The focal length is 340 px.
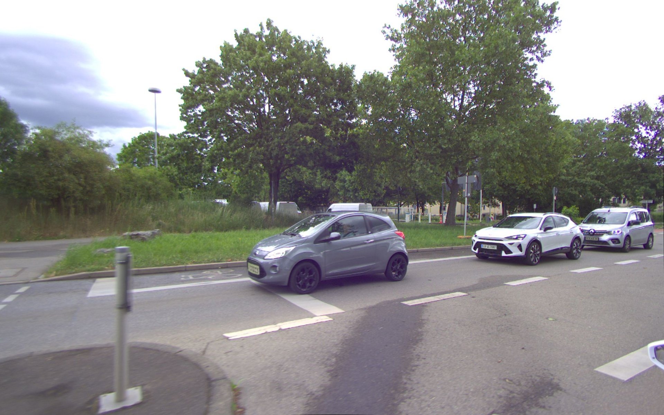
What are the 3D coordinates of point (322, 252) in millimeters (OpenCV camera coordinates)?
(-222, 763, 6392)

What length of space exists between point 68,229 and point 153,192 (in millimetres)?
4875

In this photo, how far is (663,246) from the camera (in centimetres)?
1435

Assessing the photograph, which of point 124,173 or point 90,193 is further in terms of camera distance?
point 124,173

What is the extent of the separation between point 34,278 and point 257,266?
462cm

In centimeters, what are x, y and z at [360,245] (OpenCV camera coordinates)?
(53, 69, 690)

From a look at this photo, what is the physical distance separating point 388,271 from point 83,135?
14.4m

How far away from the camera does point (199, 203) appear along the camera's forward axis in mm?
18976

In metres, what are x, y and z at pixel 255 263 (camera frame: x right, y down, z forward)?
(-1.47, 0.95, 6.30)

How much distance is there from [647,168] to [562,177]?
12.5 m

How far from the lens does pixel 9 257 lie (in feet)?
27.6

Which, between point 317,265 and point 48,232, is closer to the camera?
point 317,265

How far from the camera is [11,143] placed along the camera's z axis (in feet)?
44.3

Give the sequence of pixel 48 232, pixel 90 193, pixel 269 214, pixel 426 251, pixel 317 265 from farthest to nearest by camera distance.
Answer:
1. pixel 269 214
2. pixel 90 193
3. pixel 48 232
4. pixel 426 251
5. pixel 317 265

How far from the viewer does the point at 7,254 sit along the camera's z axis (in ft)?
29.0

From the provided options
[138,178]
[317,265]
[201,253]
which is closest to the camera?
[317,265]

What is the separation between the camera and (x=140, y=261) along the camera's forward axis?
26.4ft

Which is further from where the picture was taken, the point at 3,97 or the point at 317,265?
the point at 3,97

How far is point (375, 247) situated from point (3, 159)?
631 inches

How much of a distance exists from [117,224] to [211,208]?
17.2ft

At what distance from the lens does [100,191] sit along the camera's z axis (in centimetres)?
1435

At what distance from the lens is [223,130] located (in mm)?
20832

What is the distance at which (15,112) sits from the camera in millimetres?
13495
